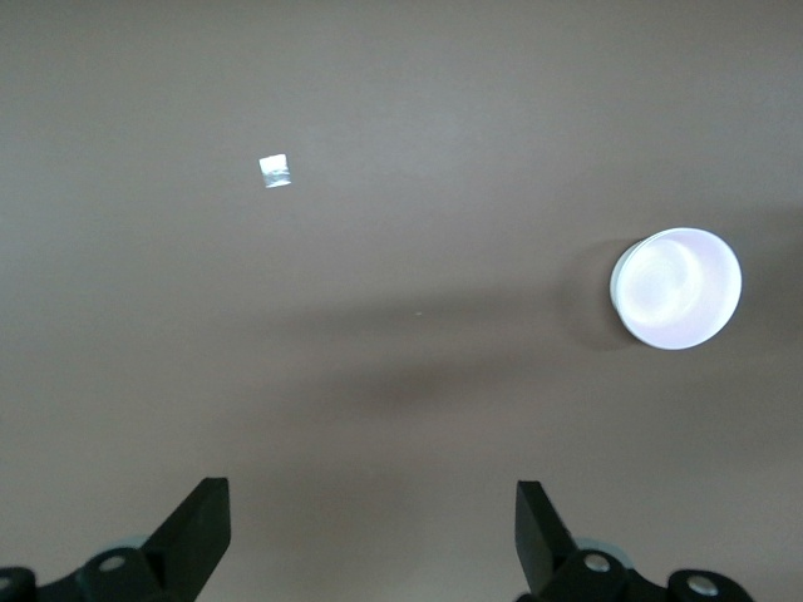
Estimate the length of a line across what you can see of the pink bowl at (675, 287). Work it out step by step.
True span ≈ 11.9 cm
Edges: (652, 236), (704, 341)
Span in pixels = √((704 - 652)² + (341 - 236)²) = 117 px
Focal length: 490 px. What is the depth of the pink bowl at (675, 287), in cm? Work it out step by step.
Distance = focal length × true span / span in pixels = 490 × 11.9 / 117 = 49.8 cm
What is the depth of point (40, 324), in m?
0.526
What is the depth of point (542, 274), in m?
0.515
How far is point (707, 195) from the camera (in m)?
0.499
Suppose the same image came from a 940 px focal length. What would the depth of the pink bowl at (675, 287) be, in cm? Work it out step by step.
Distance = focal length × true span / span in pixels = 940 × 11.9 / 117 = 95.6 cm
